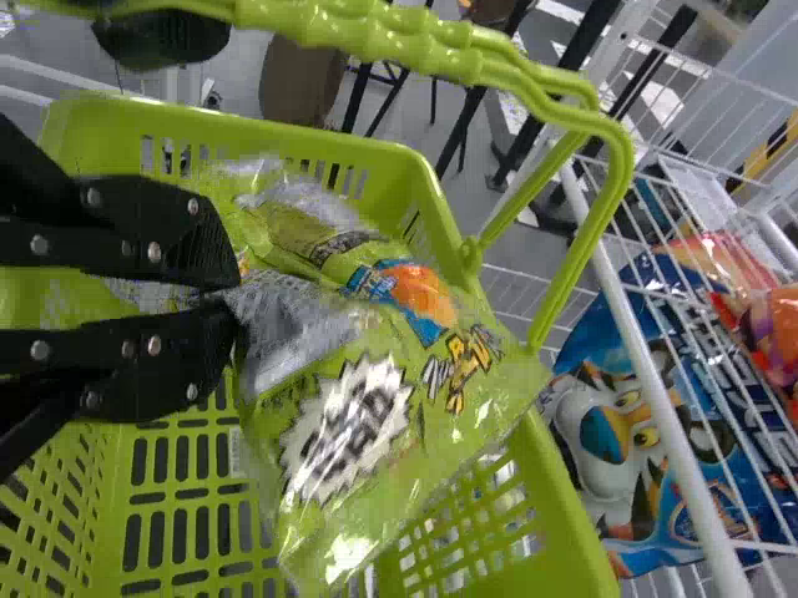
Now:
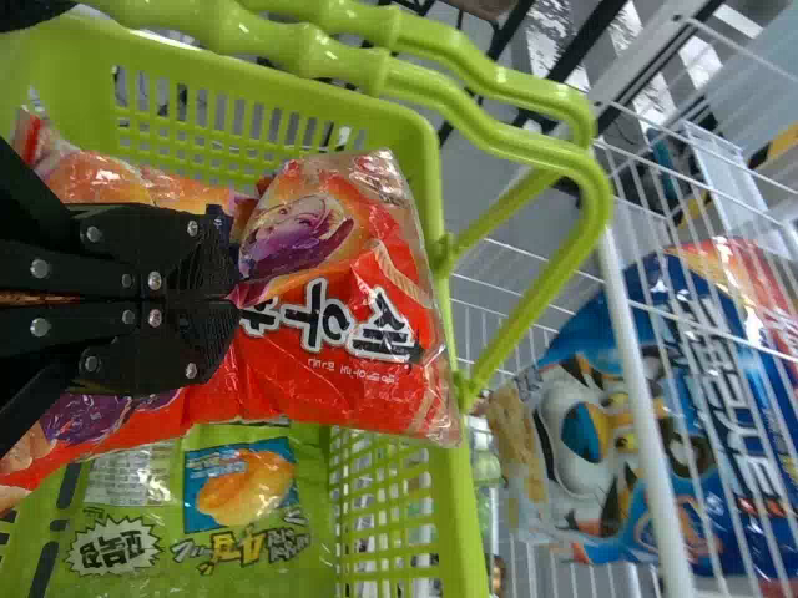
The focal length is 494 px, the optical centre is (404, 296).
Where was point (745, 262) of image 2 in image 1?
[730, 253]
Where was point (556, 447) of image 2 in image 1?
[577, 455]
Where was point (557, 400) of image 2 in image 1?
[571, 408]
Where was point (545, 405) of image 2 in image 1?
[560, 415]
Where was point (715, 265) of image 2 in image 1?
[702, 258]
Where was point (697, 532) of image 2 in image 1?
[733, 517]
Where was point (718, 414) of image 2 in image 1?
[731, 395]
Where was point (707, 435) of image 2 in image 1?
[725, 417]
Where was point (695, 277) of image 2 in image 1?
[686, 270]
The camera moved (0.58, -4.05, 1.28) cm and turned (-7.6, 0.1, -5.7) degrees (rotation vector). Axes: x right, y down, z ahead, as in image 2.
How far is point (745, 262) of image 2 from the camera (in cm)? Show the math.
In image 1: (730, 253)
Lens distortion: small
Without the rotation = (730, 253) rotated by (7.6, -0.1, 5.7) degrees = (740, 219)
Disparity in y = 219 - 262 = -43 px
Pixels from centre = 219 - 296 = -77 px
Depth = (focal length * move down - pixels from centre * move ahead) / disparity = (494 * (-4.05) - (-77) * 1.28) / (-43) = (-2000.7 - (-98.56)) / (-43) = -1902.14 / (-43) = 44.2 cm
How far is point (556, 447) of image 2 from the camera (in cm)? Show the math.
In image 1: (577, 455)
Lens distortion: small
Without the rotation = (577, 455) rotated by (7.6, -0.1, 5.7) degrees = (557, 401)
Disparity in y = 401 - 447 = -46 px
Pixels from centre = 401 - 296 = 105 px
Depth = (focal length * move down - pixels from centre * move ahead) / disparity = (494 * (-4.05) - 105 * 1.28) / (-46) = (-2000.7 - 134.4) / (-46) = -2135.1 / (-46) = 46.4 cm
